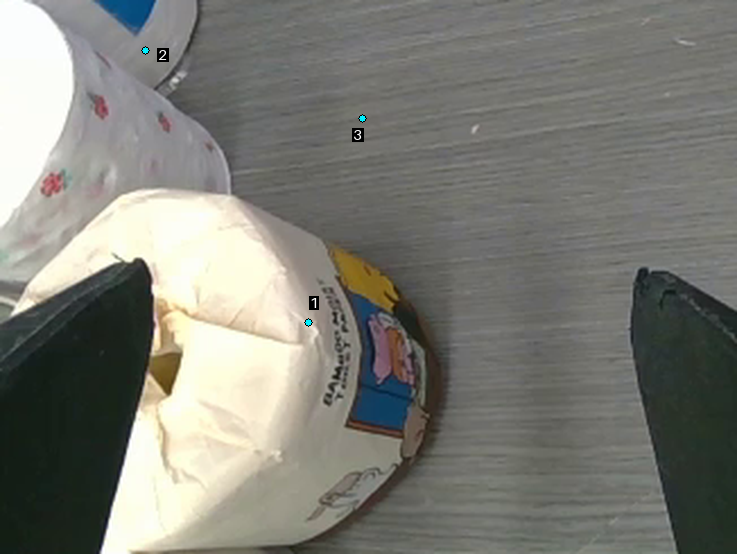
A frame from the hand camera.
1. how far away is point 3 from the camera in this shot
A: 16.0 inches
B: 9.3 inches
A
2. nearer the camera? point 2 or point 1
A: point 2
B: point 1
B
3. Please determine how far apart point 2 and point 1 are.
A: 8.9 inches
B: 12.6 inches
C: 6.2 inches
A
